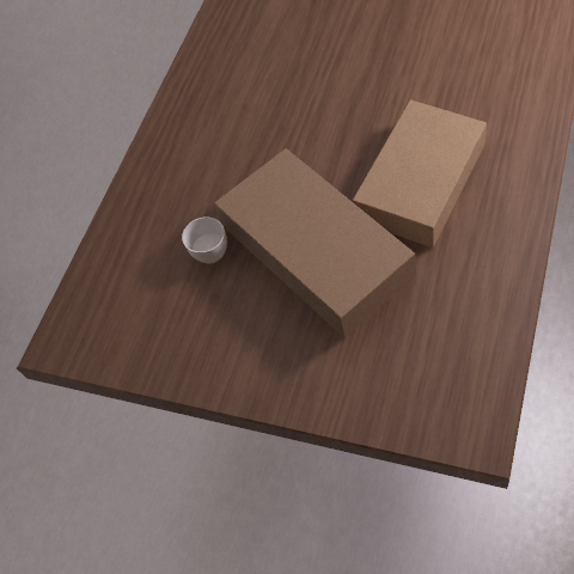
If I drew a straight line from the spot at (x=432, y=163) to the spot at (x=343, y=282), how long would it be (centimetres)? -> 18
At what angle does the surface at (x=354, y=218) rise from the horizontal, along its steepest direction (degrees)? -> 0
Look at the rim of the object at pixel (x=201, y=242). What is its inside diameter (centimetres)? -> 4
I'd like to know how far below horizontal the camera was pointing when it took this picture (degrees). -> 58
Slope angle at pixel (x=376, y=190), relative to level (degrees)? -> 0
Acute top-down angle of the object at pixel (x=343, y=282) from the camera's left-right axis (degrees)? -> 49
